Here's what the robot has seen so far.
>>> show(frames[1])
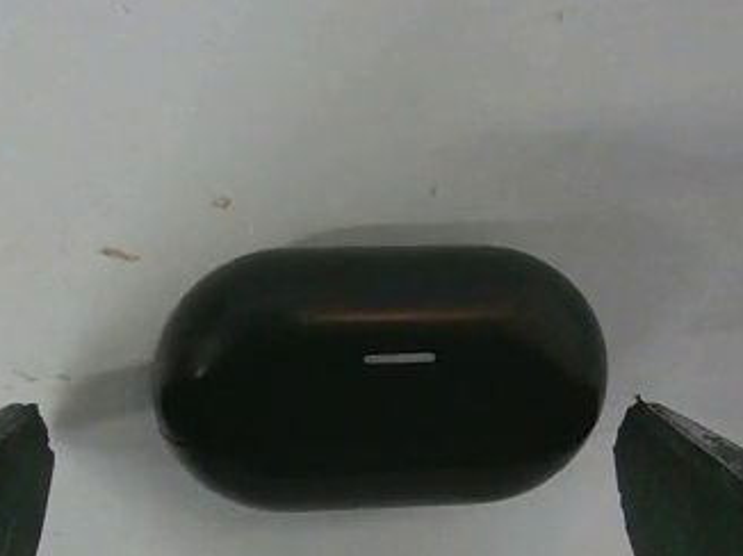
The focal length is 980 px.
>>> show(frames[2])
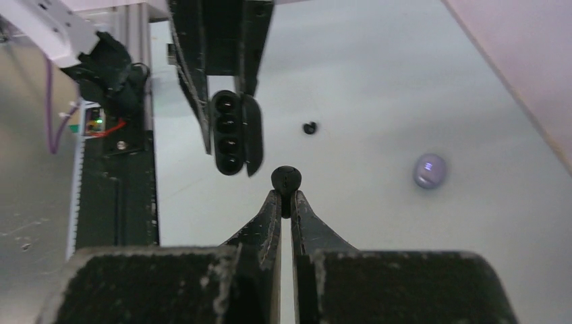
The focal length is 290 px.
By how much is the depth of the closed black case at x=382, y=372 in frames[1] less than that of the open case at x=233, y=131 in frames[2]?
8.7 cm
